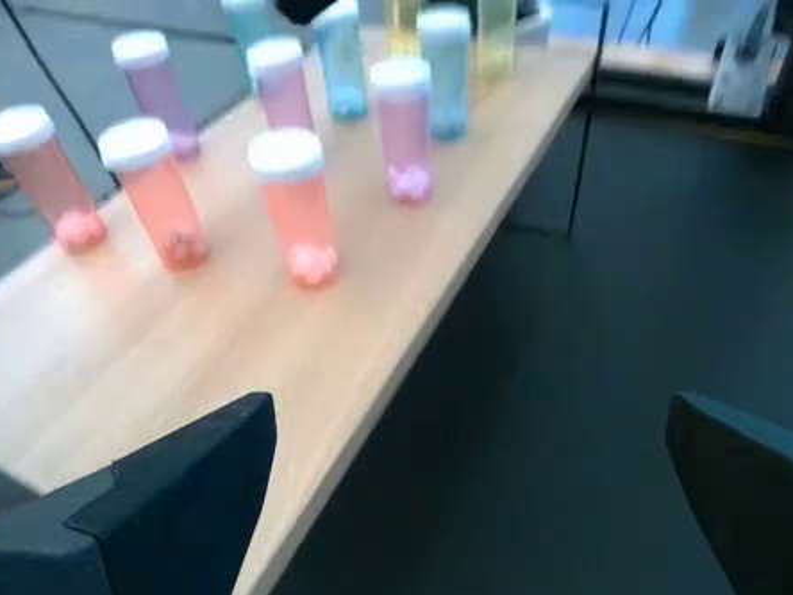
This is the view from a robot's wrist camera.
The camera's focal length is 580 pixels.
Q: Suppose the pink medicine bottle at (286, 150) is moved to where the white cap at (15, 131) now sits. Which way does it go in the image, right or left?
A: left
Q: Sweeping the pink medicine bottle at (286, 150) closer to the white cap at (15, 131): fingers go on which side of the pink medicine bottle at (286, 150), right or left, in the camera view?
A: right
